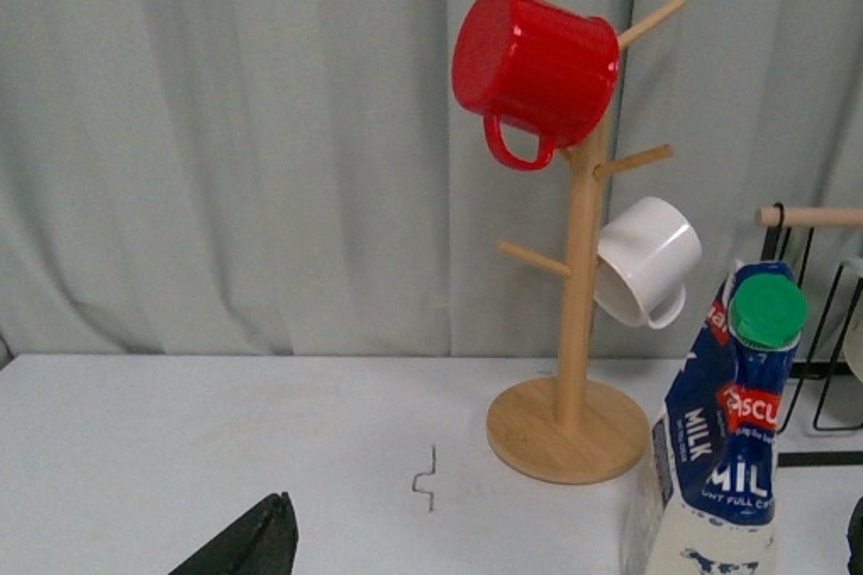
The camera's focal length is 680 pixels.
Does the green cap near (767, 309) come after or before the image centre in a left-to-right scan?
After

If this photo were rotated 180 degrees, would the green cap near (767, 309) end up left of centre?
Yes

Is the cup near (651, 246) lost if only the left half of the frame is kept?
Yes

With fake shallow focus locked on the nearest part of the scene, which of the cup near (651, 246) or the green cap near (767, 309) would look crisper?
The green cap

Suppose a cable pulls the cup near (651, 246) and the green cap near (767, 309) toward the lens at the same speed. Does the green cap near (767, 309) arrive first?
Yes

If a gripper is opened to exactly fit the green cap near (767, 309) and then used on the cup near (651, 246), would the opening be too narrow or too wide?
Too narrow

